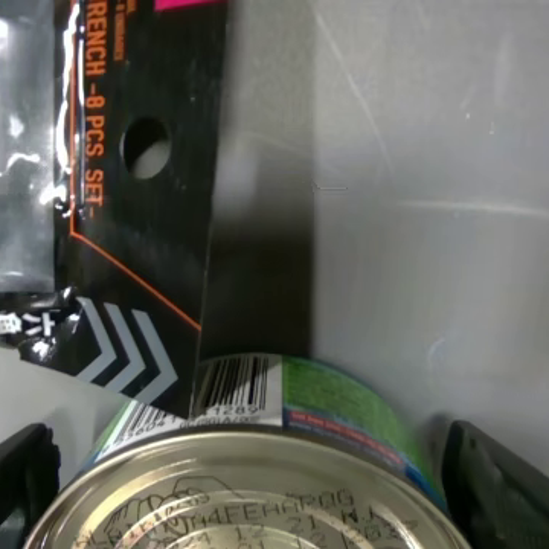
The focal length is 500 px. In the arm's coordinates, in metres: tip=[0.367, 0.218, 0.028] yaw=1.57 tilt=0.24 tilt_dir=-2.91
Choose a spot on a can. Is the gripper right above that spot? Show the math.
Can: pixel (288, 471)
Going straight down, the gripper lands at: (246, 450)
Error right in the image ≈ 0.007 m
Error up in the image ≈ 0.010 m (as if seen from straight overhead; perspective puts the point's pixel below the landing spot)
Image right, in the arm's axes = (cos(yaw), sin(yaw)) = (cos(1.57), sin(1.57)) = (0.001, 1.000)
Image up, in the arm's axes = (-sin(yaw), cos(yaw)) = (-1.000, 0.001)
Move = error right × image right + error up × image up = 0.007 × (0.001, 1.000) + 0.010 × (-1.000, 0.001) = (-0.010, 0.007) m
New position = tip + move = (0.367, 0.218) + (-0.010, 0.007) = (0.357, 0.225) m
Length of the move = √((-0.010)² + 0.007²) = 0.012 m
Lined up (within 0.02 m)? 0.012 < 0.02, so yes
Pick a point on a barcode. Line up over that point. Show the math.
Barcode: pixel (235, 382)
Going straight down, the gripper lands at: (246, 450)
Error right in the image ≈ -0.002 m
Error up in the image ≈ 0.017 m
Image right, in the arm's axes = (cos(yaw), sin(yaw)) = (cos(1.57), sin(1.57)) = (0.001, 1.000)
Image up, in the arm's axes = (-sin(yaw), cos(yaw)) = (-1.000, 0.001)
Move = error right × image right + error up × image up = -0.002 × (0.001, 1.000) + 0.017 × (-1.000, 0.001) = (-0.017, -0.002) m
New position = tip + move = (0.367, 0.218) + (-0.017, -0.002) = (0.350, 0.216) m
Length of the move = √((-0.017)² + (-0.002)²) = 0.017 m
Lined up before the move (within 0.02 m)? 0.017 < 0.02, so yes
